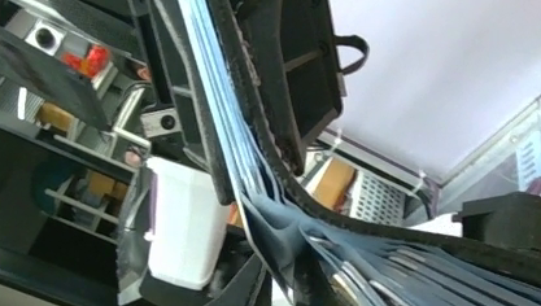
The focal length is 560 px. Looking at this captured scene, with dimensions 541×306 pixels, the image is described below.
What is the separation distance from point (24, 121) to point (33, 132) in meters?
0.12

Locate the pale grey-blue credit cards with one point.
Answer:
[489,298]

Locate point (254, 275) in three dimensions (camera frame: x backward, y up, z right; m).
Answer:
(-0.120, -0.027, -0.003)

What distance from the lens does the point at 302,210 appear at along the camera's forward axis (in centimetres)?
11.3

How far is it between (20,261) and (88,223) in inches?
30.76

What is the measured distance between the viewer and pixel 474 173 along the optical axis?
0.73 meters

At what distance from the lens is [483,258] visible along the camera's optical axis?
0.11 meters

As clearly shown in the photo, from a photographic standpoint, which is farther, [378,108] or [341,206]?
[341,206]

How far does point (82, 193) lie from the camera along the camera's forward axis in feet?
15.43

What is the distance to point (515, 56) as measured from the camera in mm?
642

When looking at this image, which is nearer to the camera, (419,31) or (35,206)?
(419,31)

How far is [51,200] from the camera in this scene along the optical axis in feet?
15.28

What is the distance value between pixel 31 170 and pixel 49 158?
20.4 cm

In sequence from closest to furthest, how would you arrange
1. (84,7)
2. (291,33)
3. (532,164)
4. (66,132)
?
(291,33)
(84,7)
(532,164)
(66,132)

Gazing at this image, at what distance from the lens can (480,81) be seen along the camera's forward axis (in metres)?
0.68

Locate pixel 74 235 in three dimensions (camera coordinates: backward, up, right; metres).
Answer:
(-4.632, -0.680, -1.592)

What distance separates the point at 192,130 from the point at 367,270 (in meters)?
0.11

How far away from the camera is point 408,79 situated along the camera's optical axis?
0.70 metres
